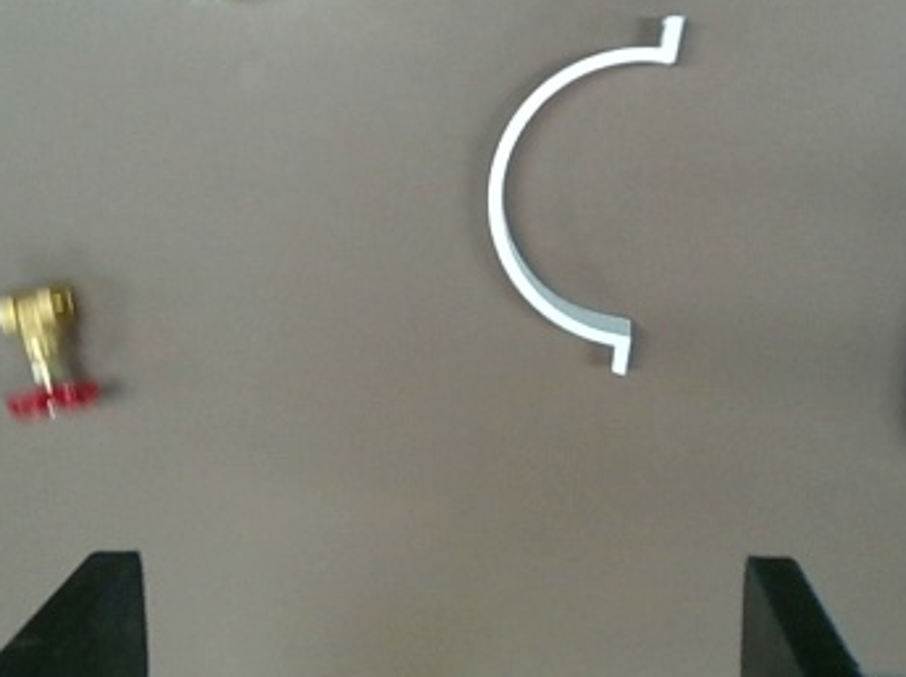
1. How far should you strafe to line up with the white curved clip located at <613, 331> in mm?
right by 69 mm
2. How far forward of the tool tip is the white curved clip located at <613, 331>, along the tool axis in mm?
408 mm
